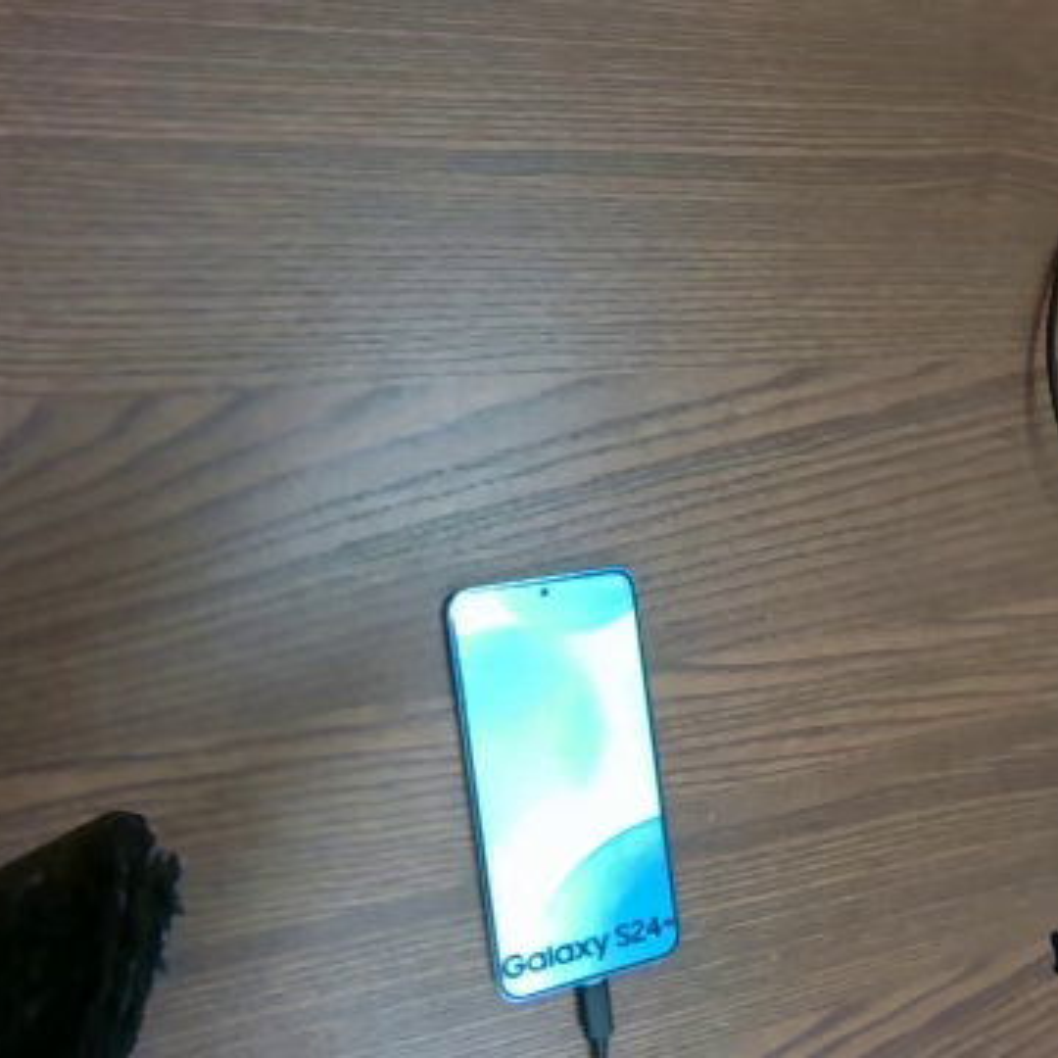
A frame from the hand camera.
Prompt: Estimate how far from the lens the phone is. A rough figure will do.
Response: 37 centimeters

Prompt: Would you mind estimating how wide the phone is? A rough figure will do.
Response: 7 centimeters

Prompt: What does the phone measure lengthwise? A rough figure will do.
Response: 16 centimeters

